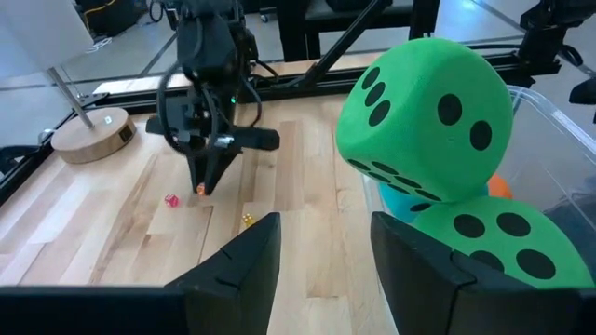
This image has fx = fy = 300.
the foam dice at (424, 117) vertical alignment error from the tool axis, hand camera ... up 28 millimeters
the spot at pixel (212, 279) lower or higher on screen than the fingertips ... lower
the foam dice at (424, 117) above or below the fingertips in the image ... above
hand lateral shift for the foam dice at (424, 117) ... right 52 millimeters
